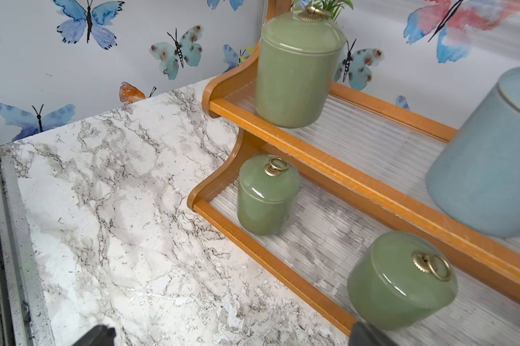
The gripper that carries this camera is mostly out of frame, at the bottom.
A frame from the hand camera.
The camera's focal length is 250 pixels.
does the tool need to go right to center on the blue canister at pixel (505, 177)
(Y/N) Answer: Y
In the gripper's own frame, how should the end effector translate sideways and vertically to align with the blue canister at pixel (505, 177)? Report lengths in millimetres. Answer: Shift 179 millimetres to the right and 26 millimetres up.
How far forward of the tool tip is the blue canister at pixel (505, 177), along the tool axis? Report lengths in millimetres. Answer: The blue canister at pixel (505, 177): 89 millimetres.
